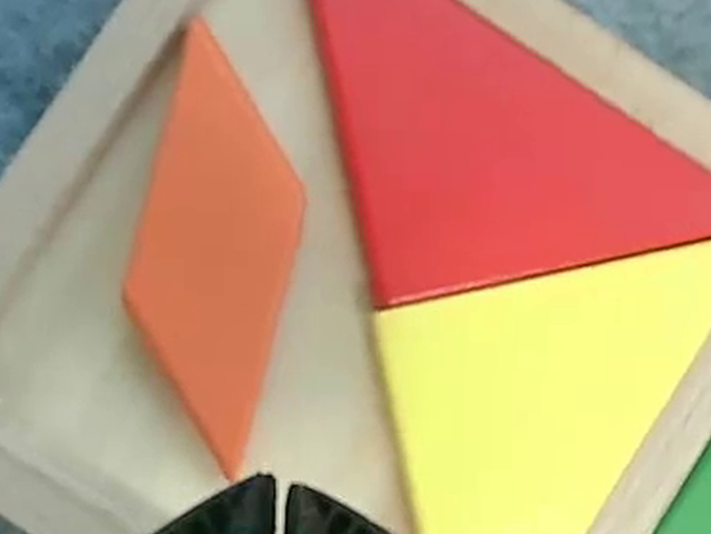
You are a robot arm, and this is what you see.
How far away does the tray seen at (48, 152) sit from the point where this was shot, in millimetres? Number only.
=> 140
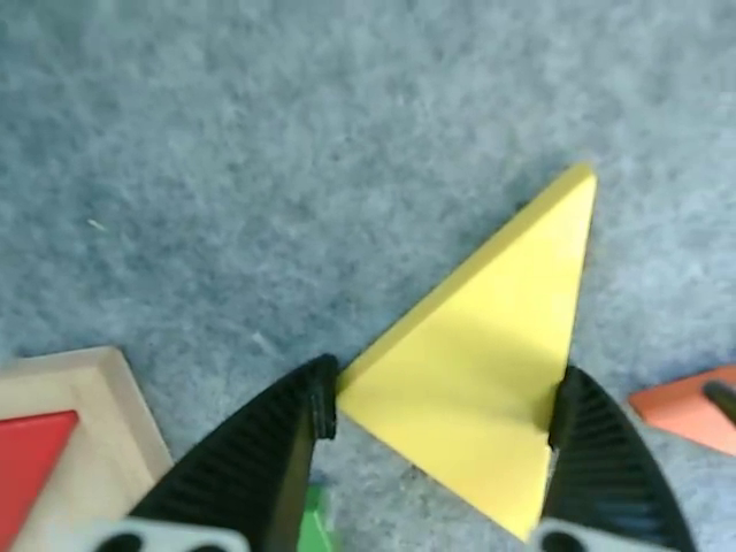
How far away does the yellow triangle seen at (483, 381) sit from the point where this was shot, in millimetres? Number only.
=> 113
